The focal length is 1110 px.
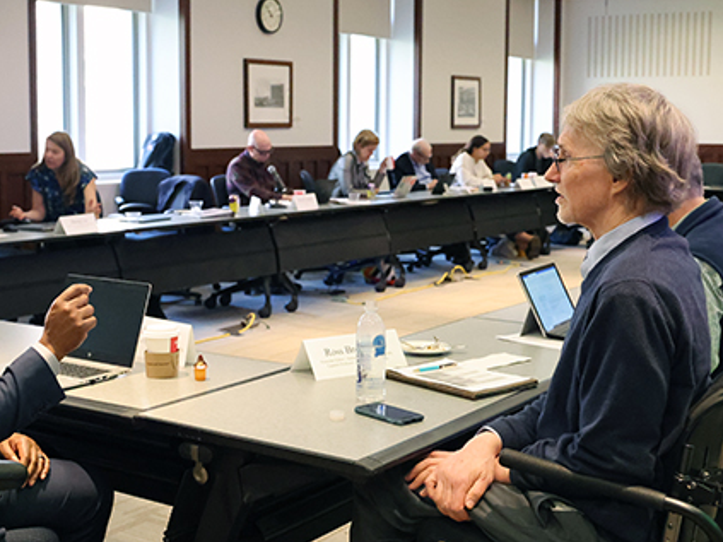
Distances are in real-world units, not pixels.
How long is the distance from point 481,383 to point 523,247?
8.94 metres

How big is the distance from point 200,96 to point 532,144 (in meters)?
8.33

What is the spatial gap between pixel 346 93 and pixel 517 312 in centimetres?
993

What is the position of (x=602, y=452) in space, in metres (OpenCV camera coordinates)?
(0.42, 0.32, 2.00)

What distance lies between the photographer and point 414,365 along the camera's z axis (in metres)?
2.94

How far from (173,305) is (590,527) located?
20.8 feet

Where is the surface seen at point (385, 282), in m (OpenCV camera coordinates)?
(0.19, 0.10, 9.33)

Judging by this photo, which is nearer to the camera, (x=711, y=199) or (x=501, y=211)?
(x=711, y=199)

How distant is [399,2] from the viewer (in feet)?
44.7

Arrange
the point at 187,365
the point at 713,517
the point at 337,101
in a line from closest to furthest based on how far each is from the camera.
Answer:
the point at 713,517, the point at 187,365, the point at 337,101

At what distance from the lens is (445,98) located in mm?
14377

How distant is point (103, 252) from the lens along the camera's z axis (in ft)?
21.4

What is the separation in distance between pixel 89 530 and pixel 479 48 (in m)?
13.3

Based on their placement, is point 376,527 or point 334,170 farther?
point 334,170

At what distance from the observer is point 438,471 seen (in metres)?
2.18

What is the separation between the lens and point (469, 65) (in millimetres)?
14867

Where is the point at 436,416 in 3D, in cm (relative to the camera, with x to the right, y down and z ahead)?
(16, 32, 245)

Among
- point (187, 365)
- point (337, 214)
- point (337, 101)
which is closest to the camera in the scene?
point (187, 365)

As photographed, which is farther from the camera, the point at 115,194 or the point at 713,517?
the point at 115,194

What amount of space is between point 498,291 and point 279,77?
3.66m

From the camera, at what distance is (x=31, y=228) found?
654 cm

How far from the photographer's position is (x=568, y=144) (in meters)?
2.25

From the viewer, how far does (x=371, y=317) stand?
2.63 metres
